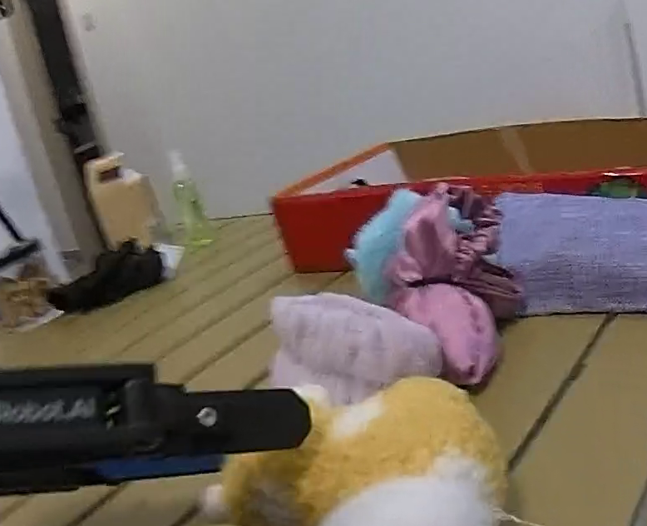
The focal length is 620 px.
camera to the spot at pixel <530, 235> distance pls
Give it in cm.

36.1

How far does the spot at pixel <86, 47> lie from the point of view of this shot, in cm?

302.6

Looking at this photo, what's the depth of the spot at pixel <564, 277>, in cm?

34.0

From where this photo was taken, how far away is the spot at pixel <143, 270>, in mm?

661

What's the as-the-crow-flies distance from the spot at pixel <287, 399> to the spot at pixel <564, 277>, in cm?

22.4

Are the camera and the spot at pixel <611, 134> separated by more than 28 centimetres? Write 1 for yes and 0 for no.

1

